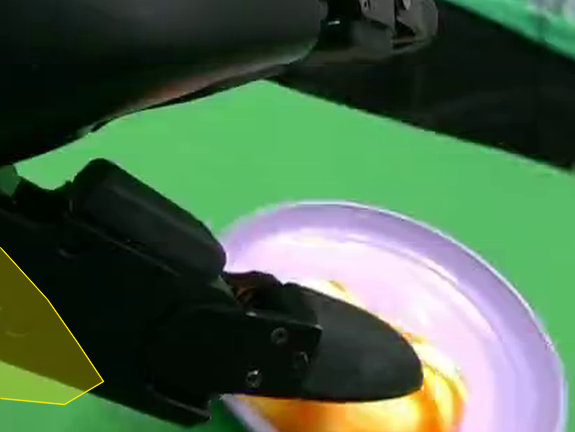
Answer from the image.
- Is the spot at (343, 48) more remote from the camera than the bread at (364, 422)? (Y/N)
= N.
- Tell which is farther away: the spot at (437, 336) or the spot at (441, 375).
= spot at (437, 336)
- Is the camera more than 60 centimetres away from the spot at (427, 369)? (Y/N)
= N.
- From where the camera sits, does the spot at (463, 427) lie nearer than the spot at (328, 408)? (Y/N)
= N.
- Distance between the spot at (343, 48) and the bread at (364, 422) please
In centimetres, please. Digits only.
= 16
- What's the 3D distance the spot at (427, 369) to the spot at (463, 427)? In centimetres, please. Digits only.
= 4
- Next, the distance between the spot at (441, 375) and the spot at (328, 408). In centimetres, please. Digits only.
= 6
